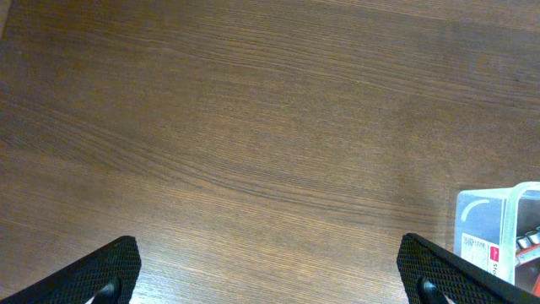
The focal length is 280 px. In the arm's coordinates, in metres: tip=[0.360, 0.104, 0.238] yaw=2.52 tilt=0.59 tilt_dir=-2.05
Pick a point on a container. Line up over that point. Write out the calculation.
Container: pixel (488, 206)
Going straight down, the gripper lands at: (288, 205)
Error right in the image ≈ 0.234 m
Error up in the image ≈ 0.001 m
Image right, in the arm's axes = (cos(yaw), sin(yaw)) = (cos(2.52), sin(2.52)) = (-0.813, 0.582)
Image up, in the arm's axes = (-sin(yaw), cos(yaw)) = (-0.582, -0.813)
Move = error right · image right + error up · image up = 0.234 · (-0.813, 0.582) + 0.001 · (-0.582, -0.813) = (-0.191, 0.135) m
Target = tip + move = (0.360, 0.104) + (-0.191, 0.135) = (0.169, 0.239) m
Distance to move = √((-0.191)² + 0.135²) = 0.234 m
Lined up before moving (within 0.02 m)? 0.234 ≥ 0.02, so no
